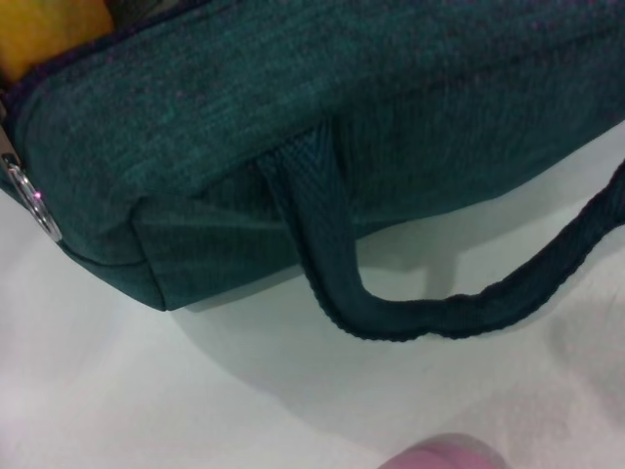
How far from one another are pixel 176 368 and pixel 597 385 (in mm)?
192

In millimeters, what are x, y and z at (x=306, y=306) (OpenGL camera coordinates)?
(-6, -34, -291)

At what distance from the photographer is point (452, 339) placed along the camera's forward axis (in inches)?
10.67

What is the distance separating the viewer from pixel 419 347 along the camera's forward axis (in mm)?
274

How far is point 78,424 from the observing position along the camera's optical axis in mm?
284

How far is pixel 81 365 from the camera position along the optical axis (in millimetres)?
296

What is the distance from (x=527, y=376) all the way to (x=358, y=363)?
0.075 meters

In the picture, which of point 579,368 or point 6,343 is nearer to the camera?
point 579,368

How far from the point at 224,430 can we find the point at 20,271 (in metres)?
0.146

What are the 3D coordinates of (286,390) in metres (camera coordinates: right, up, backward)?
(-0.015, -0.071, -0.276)

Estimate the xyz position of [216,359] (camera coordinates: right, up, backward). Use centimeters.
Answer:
(-5.0, -5.9, -28.7)

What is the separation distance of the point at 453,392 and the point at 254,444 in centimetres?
9.2

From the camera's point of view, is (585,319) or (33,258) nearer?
(585,319)

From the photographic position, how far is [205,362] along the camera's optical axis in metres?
0.287

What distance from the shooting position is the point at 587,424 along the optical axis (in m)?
0.252

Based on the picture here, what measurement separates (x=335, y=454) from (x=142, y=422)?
9.3cm

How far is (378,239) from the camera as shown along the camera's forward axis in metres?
0.296

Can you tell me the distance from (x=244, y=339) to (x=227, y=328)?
0.011 metres

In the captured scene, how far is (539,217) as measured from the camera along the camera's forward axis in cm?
29.0

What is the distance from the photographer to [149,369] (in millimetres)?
290
